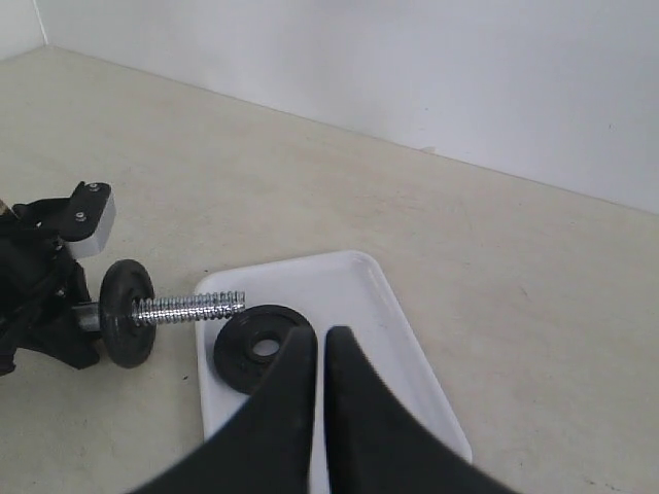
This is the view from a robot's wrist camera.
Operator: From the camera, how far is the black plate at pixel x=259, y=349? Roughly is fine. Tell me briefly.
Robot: Maybe 0.47 m.
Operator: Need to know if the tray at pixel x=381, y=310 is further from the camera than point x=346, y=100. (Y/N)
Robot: N
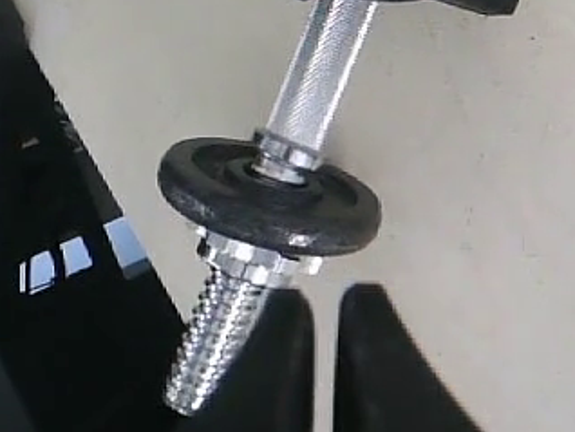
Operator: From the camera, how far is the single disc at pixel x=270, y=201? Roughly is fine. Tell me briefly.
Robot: Maybe 0.30 m.
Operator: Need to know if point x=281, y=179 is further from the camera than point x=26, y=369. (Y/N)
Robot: N
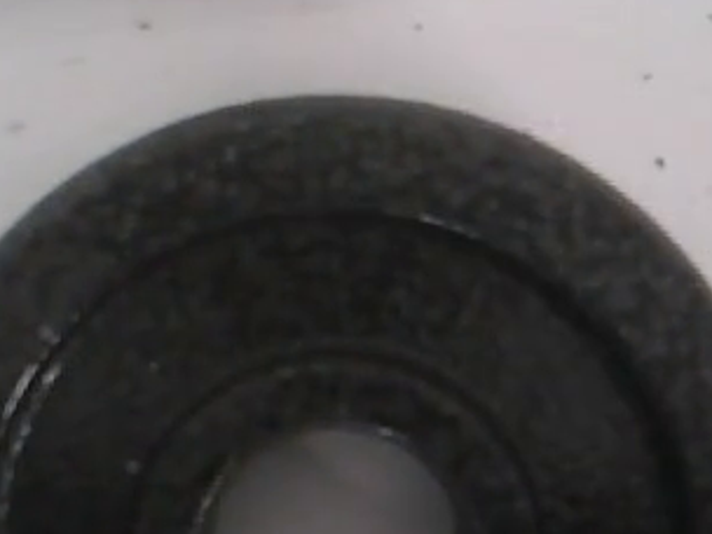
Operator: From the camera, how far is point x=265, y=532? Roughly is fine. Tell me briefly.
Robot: Maybe 0.12 m.
